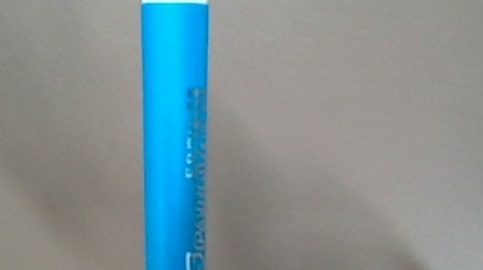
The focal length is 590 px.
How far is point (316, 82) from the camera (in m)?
0.241
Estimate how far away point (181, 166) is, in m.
0.129
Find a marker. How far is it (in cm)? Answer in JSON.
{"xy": [175, 6], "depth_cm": 11.8}
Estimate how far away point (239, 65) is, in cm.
24.0
